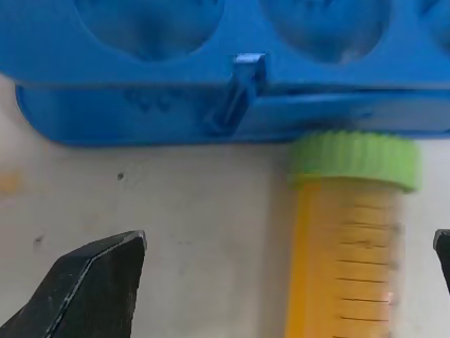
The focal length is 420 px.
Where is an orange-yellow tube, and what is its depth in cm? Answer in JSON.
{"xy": [338, 315], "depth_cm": 11.7}
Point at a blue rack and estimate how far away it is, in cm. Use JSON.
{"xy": [127, 71], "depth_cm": 7.9}
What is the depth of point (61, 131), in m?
0.116
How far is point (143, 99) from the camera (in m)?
0.115
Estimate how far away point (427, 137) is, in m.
0.141
